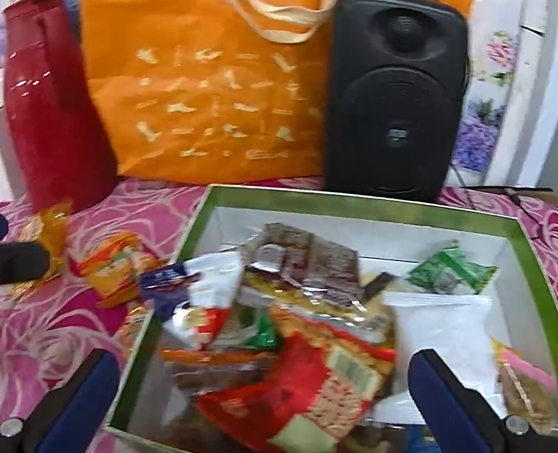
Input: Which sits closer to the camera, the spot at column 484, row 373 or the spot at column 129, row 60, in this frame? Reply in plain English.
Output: I'd say the spot at column 484, row 373.
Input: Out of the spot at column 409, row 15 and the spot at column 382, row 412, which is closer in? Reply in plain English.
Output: The spot at column 382, row 412, it seems.
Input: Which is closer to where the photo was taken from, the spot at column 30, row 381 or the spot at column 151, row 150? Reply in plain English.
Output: The spot at column 30, row 381 sits closer.
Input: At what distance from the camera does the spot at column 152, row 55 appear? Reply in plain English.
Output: That's 31.2 centimeters.
